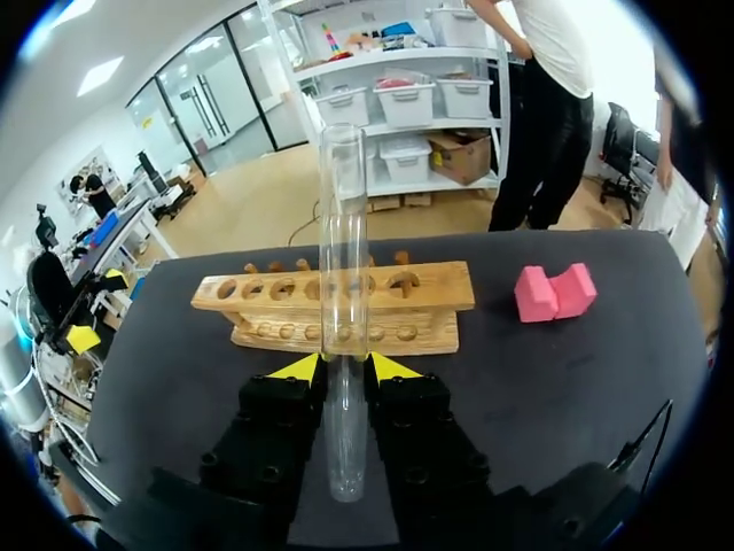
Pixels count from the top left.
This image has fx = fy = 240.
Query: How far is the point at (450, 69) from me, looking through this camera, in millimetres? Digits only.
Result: 1130
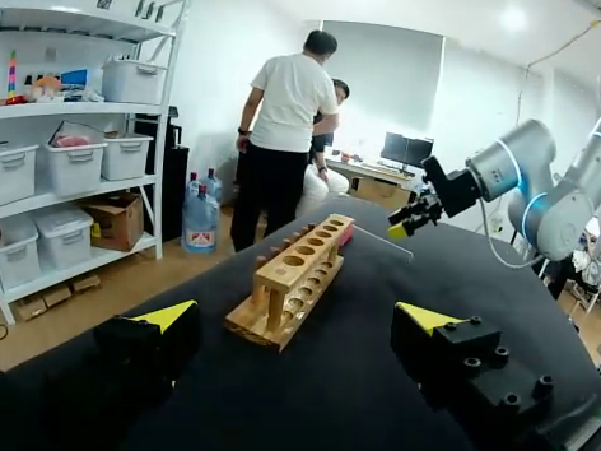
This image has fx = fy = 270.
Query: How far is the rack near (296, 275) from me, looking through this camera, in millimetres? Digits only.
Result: 242
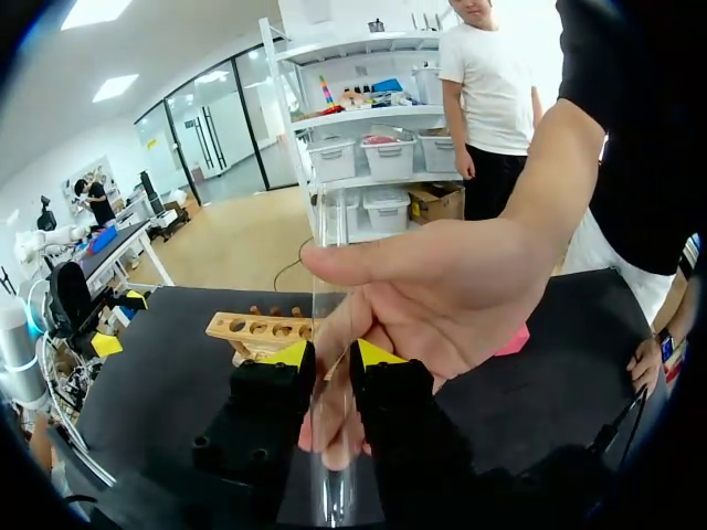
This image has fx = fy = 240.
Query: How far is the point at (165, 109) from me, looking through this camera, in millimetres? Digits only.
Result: 2596
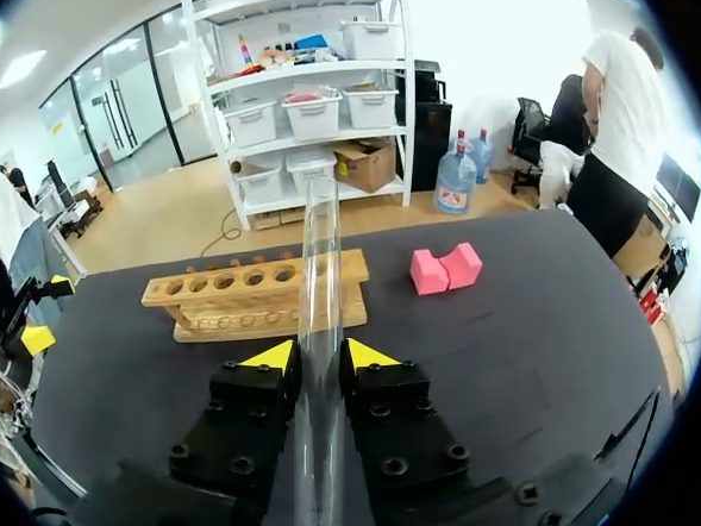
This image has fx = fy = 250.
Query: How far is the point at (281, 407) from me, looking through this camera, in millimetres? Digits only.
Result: 68
